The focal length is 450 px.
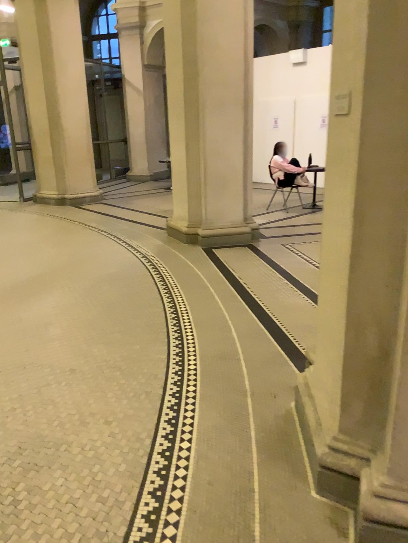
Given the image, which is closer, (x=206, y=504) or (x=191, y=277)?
(x=206, y=504)

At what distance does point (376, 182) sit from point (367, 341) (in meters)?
0.60

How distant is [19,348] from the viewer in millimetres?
3275

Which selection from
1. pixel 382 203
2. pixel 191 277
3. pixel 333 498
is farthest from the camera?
pixel 191 277

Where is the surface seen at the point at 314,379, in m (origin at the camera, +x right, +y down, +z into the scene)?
(0.56, 0.57, 2.25)

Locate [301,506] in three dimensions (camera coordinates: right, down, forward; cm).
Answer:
(41, 100, 186)

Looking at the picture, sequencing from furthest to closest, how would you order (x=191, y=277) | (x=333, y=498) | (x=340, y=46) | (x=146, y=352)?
(x=191, y=277) > (x=146, y=352) > (x=333, y=498) > (x=340, y=46)

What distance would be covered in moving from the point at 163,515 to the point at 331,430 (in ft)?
2.57

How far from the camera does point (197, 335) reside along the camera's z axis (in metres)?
3.40

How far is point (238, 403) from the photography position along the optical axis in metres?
2.57

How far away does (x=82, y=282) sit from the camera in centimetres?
458

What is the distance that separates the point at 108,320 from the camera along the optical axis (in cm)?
369

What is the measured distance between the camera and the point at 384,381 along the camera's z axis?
1721mm

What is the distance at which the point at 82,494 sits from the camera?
1.95 metres

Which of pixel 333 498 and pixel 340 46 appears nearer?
pixel 340 46

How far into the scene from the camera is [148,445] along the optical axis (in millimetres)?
2238

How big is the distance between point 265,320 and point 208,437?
147 cm

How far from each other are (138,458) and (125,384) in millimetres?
677

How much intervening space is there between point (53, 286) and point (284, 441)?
9.94ft

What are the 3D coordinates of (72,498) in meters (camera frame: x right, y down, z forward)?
(-0.56, 1.00, 1.93)

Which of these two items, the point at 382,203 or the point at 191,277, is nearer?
the point at 382,203

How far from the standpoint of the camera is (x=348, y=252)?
1682mm

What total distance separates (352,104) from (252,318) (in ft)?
7.55
